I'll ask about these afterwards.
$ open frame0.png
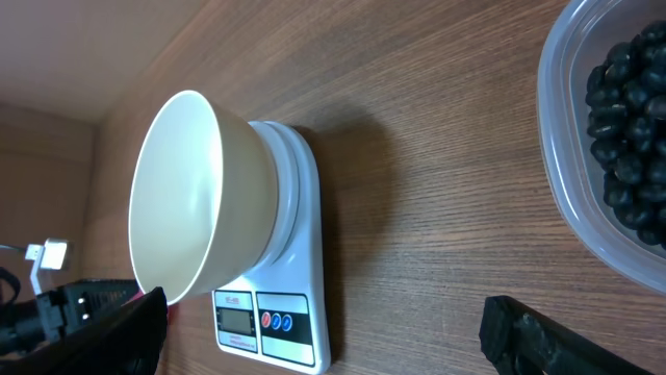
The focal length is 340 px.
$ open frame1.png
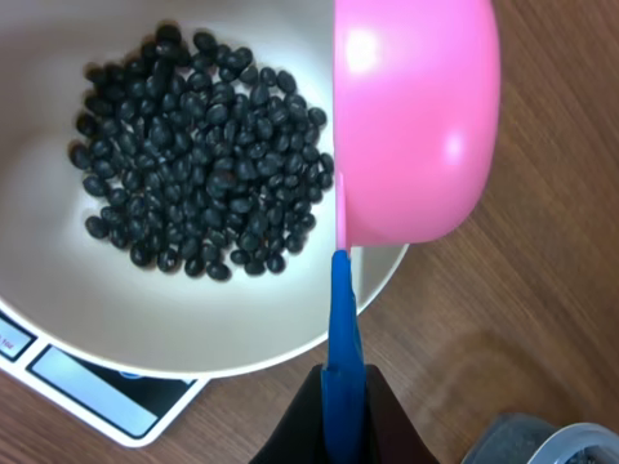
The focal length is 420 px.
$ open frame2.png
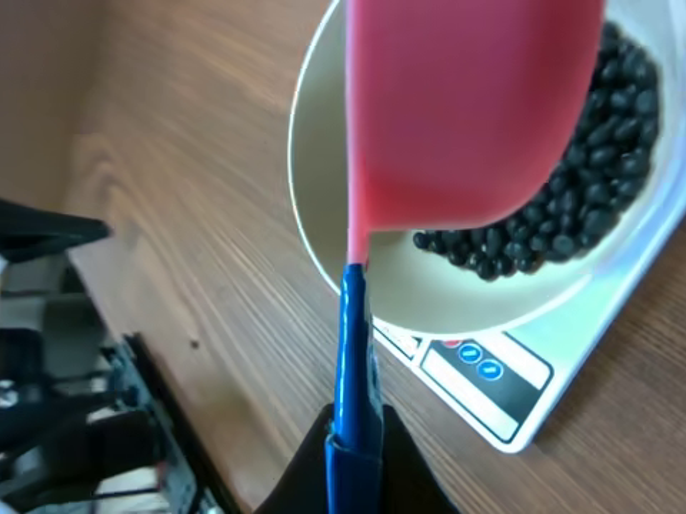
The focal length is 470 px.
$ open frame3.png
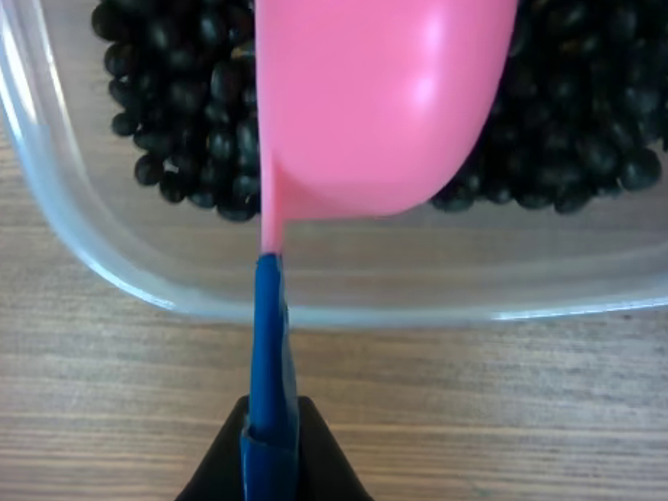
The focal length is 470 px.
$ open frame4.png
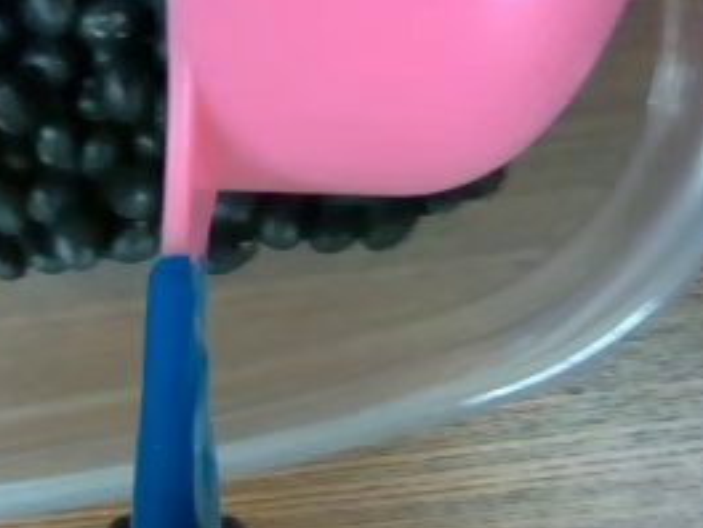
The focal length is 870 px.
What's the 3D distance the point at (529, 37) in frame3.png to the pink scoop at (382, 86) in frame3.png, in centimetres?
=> Estimated: 5.4cm.
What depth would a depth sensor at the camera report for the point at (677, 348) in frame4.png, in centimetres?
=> About 20.3cm from the camera.
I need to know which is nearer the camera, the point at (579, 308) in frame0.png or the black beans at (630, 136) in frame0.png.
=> Going with the black beans at (630, 136) in frame0.png.
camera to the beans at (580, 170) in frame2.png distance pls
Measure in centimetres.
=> I'd say 18.2cm.
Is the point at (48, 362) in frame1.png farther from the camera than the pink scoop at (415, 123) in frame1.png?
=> Yes
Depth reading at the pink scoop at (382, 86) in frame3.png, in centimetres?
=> 8.8cm.
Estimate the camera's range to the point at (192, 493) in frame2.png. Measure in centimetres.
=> Roughly 46.0cm.
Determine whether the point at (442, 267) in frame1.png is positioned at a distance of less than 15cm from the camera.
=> No
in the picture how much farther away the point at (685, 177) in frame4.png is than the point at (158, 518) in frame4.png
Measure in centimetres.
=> 11.7cm more distance.
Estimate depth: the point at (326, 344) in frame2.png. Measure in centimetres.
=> 36.6cm, roughly.
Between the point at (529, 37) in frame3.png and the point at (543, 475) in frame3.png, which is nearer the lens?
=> That would be the point at (529, 37) in frame3.png.
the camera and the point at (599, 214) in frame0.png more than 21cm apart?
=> No
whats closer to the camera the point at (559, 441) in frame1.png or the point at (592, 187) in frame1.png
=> I'd say the point at (559, 441) in frame1.png.
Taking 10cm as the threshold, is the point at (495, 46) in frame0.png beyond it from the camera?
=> Yes
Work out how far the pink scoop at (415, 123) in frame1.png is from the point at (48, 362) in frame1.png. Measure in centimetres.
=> 21.7cm
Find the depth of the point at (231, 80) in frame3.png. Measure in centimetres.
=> The camera is 10.9cm from the point at (231, 80) in frame3.png.
